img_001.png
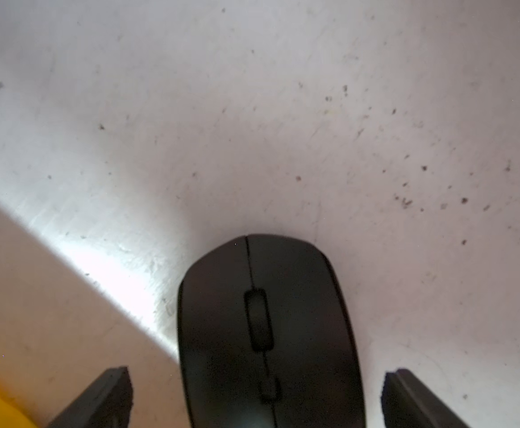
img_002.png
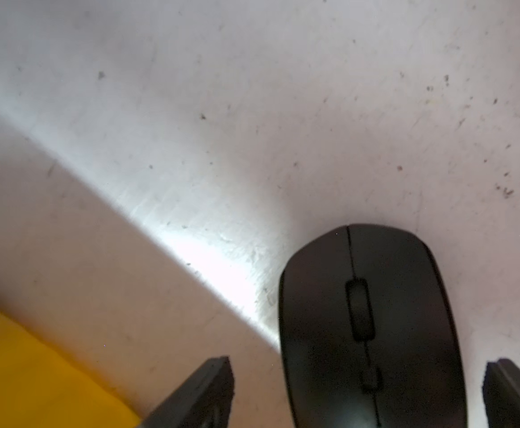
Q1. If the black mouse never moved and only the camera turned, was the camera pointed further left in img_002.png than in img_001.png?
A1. yes

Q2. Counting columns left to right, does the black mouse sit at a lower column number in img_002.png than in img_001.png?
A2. no

